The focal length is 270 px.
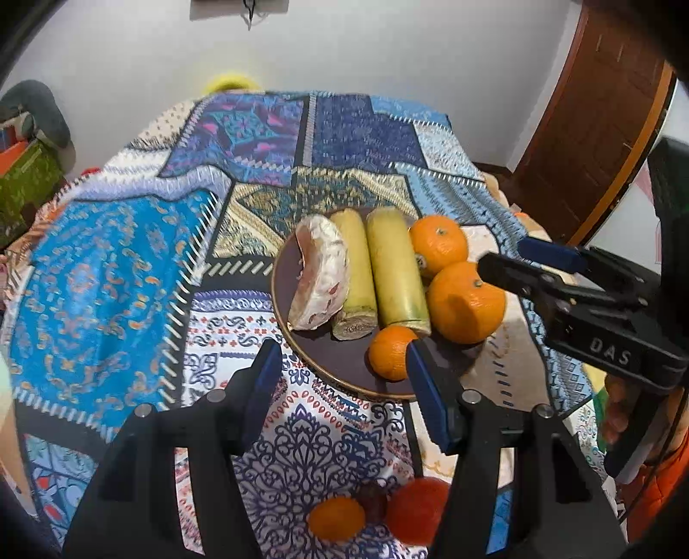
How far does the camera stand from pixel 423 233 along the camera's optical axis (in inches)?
8.92

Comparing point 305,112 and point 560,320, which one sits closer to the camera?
point 560,320

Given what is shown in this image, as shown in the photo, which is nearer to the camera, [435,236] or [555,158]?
[435,236]

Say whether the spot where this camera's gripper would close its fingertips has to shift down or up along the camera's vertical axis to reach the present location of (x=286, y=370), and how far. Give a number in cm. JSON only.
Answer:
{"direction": "down", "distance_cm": 3.0}

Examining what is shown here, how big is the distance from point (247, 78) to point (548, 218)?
213.1cm

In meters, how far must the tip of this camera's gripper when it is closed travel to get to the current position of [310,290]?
0.052

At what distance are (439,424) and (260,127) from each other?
449 mm

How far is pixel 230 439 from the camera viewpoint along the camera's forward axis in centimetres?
6.1

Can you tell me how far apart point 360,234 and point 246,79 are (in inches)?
45.06

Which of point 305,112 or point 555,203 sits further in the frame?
point 555,203

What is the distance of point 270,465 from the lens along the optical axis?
13.5 cm

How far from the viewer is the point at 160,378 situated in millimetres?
149

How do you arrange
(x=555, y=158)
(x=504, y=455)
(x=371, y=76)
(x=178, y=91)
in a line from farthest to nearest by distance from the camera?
(x=555, y=158)
(x=371, y=76)
(x=178, y=91)
(x=504, y=455)

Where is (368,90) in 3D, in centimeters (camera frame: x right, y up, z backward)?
(11.9, 94.4, -108.9)

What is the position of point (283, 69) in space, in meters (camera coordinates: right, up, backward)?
(-0.275, 0.924, -0.888)

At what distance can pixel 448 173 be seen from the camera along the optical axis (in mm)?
413

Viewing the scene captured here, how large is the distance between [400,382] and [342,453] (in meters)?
0.064

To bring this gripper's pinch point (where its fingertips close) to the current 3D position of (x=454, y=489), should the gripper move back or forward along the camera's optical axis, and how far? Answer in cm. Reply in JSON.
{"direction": "back", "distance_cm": 8.9}

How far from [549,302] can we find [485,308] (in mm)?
94

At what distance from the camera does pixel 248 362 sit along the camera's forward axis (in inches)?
6.79

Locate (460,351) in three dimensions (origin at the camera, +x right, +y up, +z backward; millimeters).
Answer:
(95, -61, -198)

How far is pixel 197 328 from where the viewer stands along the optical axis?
18.1 centimetres

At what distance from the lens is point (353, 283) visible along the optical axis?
0.188m

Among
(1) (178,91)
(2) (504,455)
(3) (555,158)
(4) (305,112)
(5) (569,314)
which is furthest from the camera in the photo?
(3) (555,158)

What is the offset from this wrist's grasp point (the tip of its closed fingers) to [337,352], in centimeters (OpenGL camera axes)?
(-0.5, -1.9, -5.4)

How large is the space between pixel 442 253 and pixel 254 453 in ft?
0.698

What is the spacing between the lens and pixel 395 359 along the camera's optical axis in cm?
16.1
